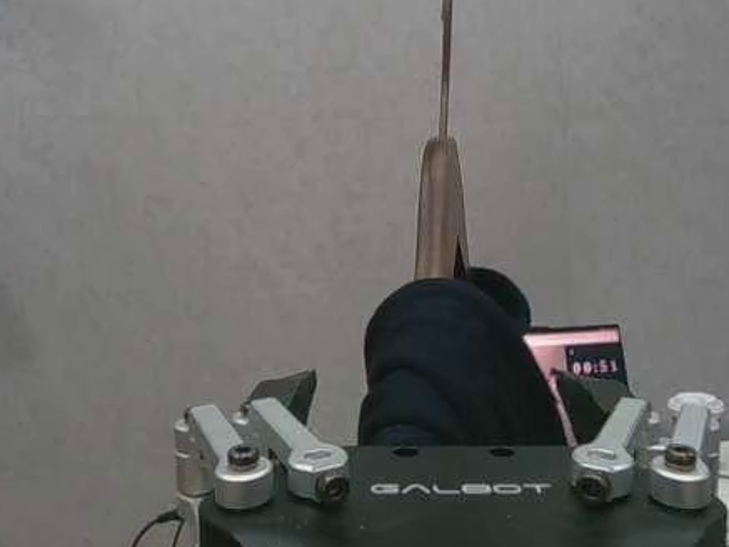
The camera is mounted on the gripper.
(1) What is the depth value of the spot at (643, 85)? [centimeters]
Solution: Somewhere near 124.1 centimeters.
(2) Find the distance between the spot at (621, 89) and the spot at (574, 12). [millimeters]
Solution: 176 millimeters
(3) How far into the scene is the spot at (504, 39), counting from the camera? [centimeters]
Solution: About 122.6 centimeters from the camera.
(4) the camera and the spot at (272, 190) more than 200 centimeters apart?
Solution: No.
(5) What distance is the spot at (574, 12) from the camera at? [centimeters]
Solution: The spot at (574, 12) sits about 122.9 centimeters away.
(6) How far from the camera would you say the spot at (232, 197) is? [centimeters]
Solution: The spot at (232, 197) sits about 121.7 centimeters away.
